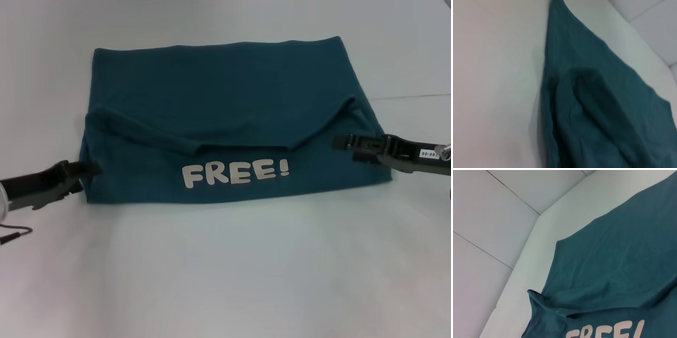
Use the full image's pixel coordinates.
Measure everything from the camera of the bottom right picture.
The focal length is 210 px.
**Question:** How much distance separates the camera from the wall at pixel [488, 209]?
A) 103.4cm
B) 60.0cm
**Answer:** A

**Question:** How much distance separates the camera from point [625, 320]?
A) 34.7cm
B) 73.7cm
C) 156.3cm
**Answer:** A

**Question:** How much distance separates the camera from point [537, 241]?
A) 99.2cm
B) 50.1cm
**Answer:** A

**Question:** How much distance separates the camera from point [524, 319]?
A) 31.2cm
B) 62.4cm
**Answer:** B

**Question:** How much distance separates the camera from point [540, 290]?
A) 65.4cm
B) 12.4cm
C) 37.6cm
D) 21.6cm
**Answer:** A

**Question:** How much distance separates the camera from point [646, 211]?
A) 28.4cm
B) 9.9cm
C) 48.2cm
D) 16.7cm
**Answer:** C

